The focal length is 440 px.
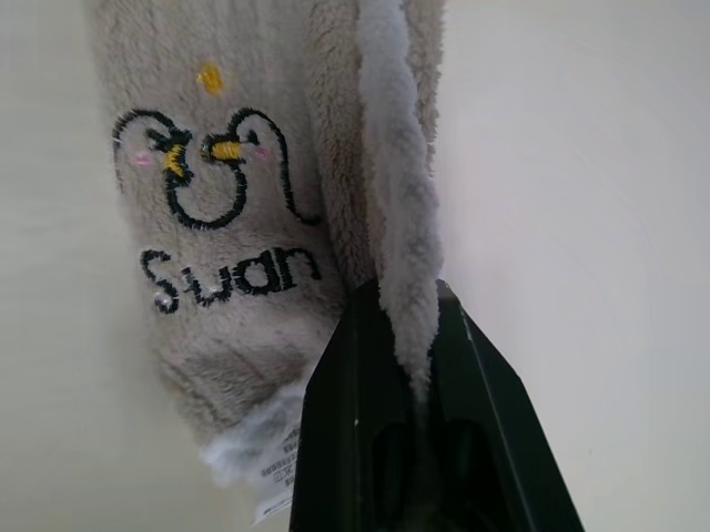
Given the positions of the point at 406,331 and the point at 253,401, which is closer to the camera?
the point at 406,331

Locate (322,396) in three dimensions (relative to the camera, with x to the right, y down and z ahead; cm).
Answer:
(-0.4, 1.8, 6.2)

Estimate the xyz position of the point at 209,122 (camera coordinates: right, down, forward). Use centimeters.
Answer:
(-3.0, -3.1, 9.4)

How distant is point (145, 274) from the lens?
0.292 feet

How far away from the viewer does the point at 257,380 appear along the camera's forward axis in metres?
0.093

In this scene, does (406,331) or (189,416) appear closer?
(406,331)

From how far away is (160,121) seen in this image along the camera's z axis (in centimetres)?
9.1

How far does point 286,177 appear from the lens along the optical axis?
0.099 metres

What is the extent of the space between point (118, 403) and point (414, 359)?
69 millimetres

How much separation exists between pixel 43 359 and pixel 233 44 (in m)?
0.080

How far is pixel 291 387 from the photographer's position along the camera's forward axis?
0.095 meters

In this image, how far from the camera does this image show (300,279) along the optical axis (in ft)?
0.319

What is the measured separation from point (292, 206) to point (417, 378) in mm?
51

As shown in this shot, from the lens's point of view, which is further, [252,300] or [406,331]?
[252,300]

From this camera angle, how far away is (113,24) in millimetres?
92

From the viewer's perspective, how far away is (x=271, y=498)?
0.323 ft

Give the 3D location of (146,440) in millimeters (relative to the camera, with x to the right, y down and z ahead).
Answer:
(-45, 38, 96)

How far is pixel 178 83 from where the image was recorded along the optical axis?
0.302 feet

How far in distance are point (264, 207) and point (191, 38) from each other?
0.128ft

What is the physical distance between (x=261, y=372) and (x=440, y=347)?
4.4 cm
